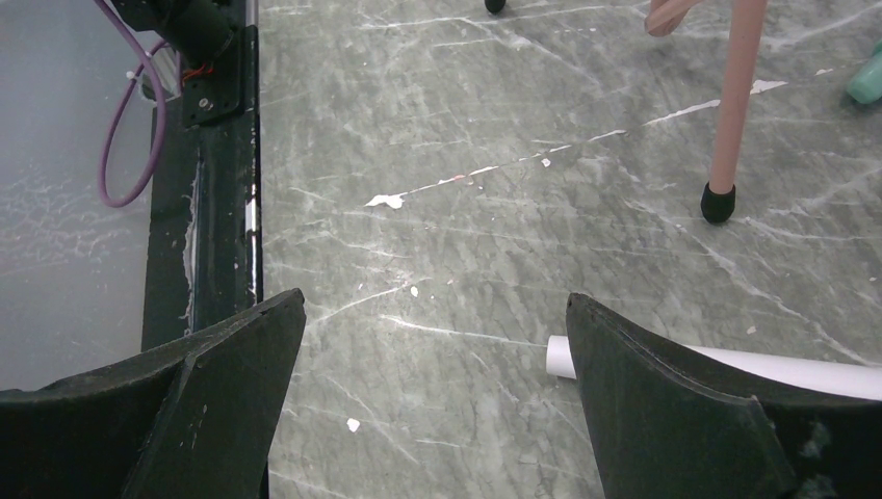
- Assuming the white microphone seen at (x=801, y=372) and the black mounting rail seen at (x=203, y=208) were identical in real size, which would cover more pixels, the black mounting rail seen at (x=203, y=208) or the white microphone seen at (x=801, y=372)?
[A] the black mounting rail
[B] the white microphone
- [B] the white microphone
- To correct an aim that landed on the white microphone seen at (x=801, y=372) when the black mounting rail seen at (x=203, y=208) was the target, which way in the image should it move, right or left?
[A] right
[B] left
- [B] left
- Scanning the image right to left, which of the black mounting rail seen at (x=203, y=208) or the white microphone seen at (x=801, y=372) would the arm reach last?
[A] the white microphone
[B] the black mounting rail
- [B] the black mounting rail
